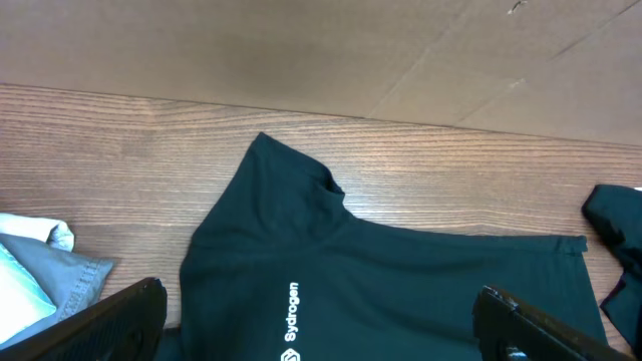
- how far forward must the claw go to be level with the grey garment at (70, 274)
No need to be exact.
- roughly 0.16 meters
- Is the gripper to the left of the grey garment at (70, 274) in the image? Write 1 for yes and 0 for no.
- 0
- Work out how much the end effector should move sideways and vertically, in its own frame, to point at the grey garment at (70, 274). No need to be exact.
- left by 0.24 meters, then down by 0.14 meters
